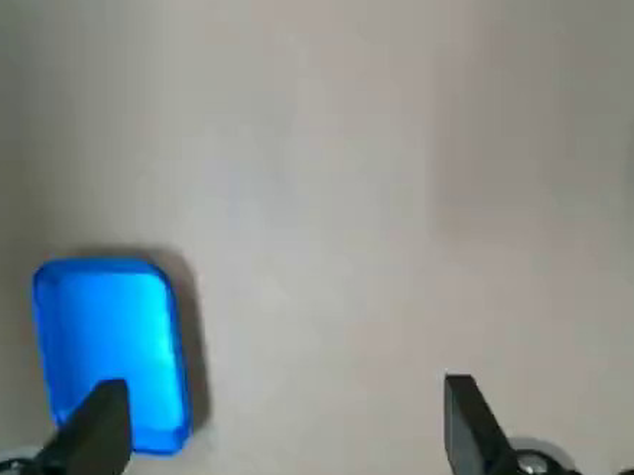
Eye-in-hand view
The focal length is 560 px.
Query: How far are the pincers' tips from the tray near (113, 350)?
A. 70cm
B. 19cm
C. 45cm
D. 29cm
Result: B.
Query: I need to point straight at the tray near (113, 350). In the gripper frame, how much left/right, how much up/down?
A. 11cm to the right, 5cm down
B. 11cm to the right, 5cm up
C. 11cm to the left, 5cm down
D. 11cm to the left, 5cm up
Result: C.
